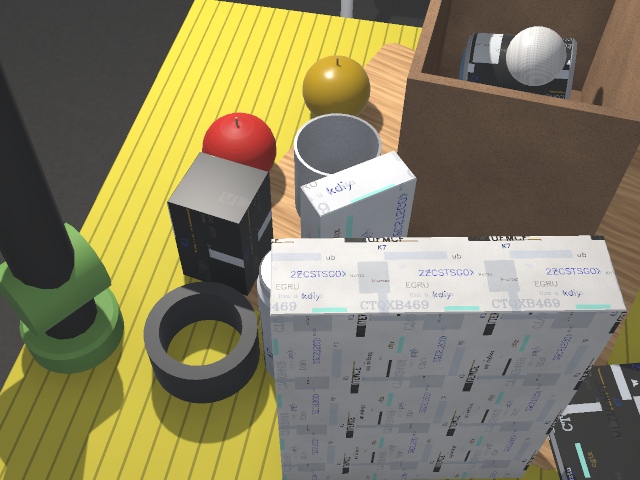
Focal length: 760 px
- So how far away from us is the box at [432, 350] in this picture? Answer in inches.
- 18.6 inches
- What's the range from the camera to pixel [283, 182]? Answer in inches.
- 33.9 inches
- Tell me how far into the scene the ball at [536, 56] sits, measured from the camera. Answer in inches.
- 28.1 inches
